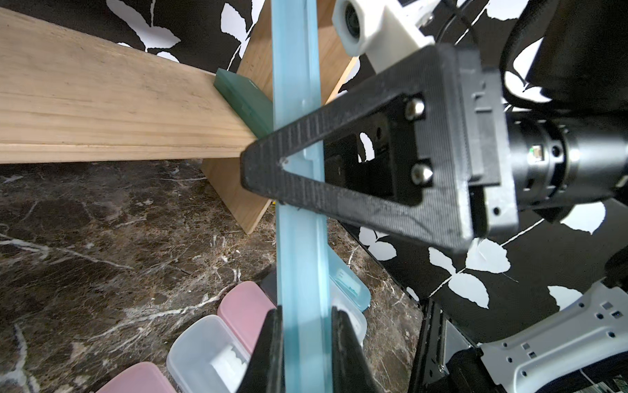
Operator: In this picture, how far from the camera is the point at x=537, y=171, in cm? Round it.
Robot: 11
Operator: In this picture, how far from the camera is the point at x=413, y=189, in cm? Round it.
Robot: 9
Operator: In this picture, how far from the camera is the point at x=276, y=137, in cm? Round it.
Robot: 8
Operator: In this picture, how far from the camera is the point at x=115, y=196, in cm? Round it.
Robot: 39
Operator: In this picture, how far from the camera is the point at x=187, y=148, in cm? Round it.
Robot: 23
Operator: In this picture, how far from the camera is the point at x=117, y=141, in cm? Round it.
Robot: 19
